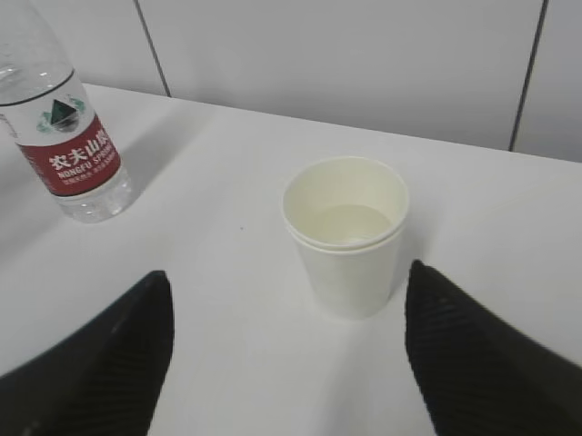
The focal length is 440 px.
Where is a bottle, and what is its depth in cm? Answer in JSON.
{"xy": [77, 150], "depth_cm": 36.5}
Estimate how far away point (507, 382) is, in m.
0.07
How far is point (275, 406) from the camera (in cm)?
25.7
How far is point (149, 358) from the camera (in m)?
0.10
